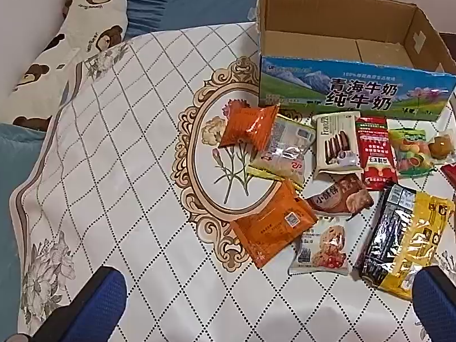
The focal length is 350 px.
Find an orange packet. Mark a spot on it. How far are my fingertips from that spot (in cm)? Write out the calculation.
Where the fingertips would meet: pixel (266, 256), depth ≈ 13.1 cm
Orange packet: pixel (273, 229), depth ≈ 35.2 cm
Ahead = object depth - fingertip depth = 35.2 - 13.1 = 22.1 cm
Right of the fingertips ≈ 0.7 cm
Down from the fingertips ≈ 3.0 cm
Straight-line distance = √(ahead² + right² + down²) = √(22.1² + 0.7² + 3.0²) = 22.3 cm
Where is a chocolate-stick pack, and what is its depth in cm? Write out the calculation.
Pixel: (337, 143)
Edges: (315, 145), (358, 142)
Apparent size = √((358 - 315)² + (145 - 142)²) = 43 px
Real size ≈ 5.1 cm
Depth = focal length · real size / apparent size = 350 · 5.1 / 43 = 41.5 cm
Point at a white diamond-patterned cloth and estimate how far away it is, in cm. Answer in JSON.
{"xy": [153, 235], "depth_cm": 35.5}
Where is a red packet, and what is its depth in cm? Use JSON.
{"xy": [375, 151], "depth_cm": 41.8}
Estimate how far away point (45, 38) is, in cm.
120.2
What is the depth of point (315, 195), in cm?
40.1
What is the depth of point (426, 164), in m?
0.41
